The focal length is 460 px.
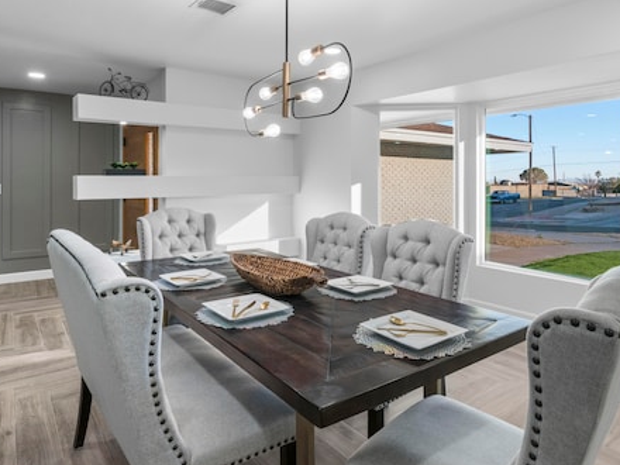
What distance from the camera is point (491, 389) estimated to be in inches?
109

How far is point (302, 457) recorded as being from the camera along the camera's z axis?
4.28 ft

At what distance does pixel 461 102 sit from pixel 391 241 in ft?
7.31

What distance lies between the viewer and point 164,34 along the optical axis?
11.6 feet

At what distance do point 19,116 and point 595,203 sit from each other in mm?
6279

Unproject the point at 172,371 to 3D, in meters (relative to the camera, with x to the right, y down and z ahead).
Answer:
(-0.52, 0.52, 1.77)

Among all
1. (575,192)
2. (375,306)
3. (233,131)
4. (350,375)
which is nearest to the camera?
(350,375)

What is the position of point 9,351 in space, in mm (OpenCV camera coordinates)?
(-2179, 860, 3426)

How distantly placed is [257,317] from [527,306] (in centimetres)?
303

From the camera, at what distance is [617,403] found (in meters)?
1.00

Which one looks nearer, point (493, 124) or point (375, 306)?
point (375, 306)

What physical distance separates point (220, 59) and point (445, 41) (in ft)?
6.56

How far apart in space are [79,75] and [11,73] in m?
0.69

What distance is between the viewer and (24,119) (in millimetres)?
5709

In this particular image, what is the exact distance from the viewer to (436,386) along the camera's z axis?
2.07m

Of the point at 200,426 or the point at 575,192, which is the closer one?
the point at 200,426

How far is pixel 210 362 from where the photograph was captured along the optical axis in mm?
1872

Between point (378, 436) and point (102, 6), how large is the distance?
3.07 meters

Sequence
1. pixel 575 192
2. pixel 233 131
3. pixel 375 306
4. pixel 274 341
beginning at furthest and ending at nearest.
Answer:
pixel 233 131
pixel 575 192
pixel 375 306
pixel 274 341

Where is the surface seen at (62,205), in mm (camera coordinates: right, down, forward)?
(-3201, -361, 6050)

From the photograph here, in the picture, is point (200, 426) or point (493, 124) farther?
point (493, 124)

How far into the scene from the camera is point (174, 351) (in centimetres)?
198

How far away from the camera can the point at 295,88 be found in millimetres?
5017
